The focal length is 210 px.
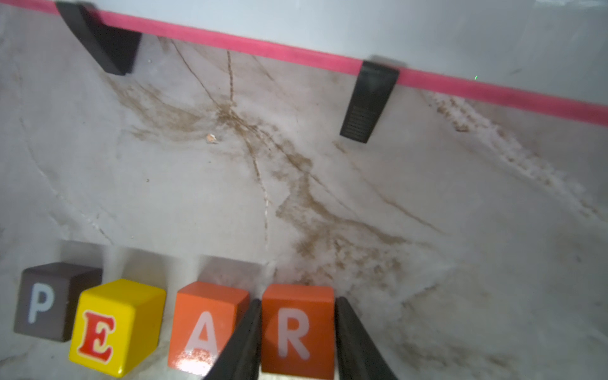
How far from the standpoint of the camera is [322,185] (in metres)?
0.103

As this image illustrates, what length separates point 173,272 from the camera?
0.111 m

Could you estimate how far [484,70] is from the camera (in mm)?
73

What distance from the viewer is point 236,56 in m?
0.115

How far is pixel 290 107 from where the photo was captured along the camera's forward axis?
0.109 metres

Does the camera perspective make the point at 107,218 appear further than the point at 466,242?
Yes

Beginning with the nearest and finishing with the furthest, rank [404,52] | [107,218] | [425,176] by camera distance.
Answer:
1. [404,52]
2. [425,176]
3. [107,218]

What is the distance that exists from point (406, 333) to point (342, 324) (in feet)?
0.119

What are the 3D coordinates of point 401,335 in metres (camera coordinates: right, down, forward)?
(0.045, 0.060, 0.093)

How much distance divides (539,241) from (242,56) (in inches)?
6.25

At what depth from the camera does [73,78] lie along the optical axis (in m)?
0.130

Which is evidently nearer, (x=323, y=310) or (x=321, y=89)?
(x=323, y=310)

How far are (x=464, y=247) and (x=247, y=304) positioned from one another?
99 millimetres

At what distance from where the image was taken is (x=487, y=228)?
0.092 metres

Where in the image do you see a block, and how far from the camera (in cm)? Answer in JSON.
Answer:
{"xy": [203, 326], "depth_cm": 8.9}

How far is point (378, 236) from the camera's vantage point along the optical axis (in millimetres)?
98

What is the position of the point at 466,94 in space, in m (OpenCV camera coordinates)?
(0.062, -0.033, 0.080)

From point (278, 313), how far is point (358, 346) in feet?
0.103
